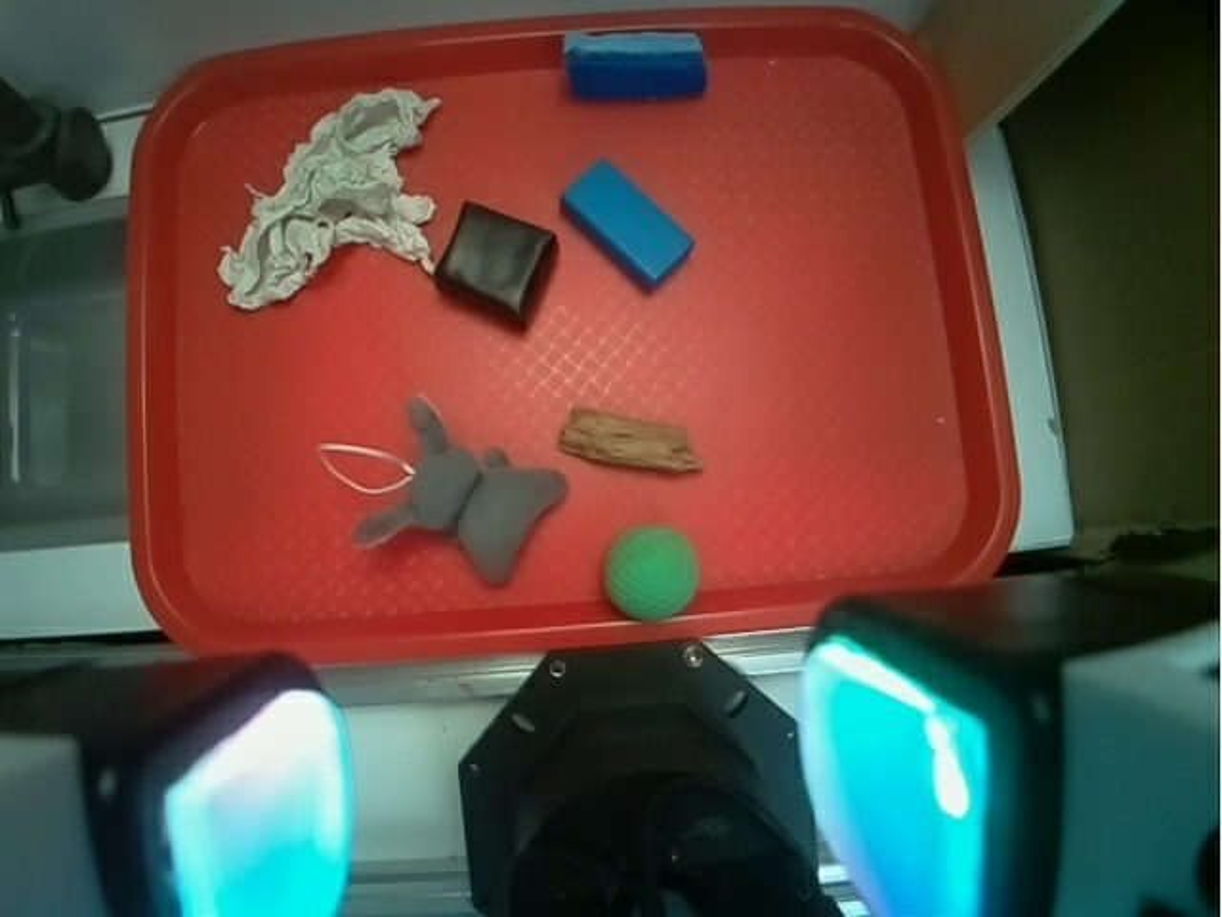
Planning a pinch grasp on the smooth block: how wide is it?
about 3.2 centimetres
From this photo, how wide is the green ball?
about 4.1 centimetres
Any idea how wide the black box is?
about 4.6 centimetres
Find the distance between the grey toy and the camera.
about 26.4 centimetres
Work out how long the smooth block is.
about 6.2 centimetres
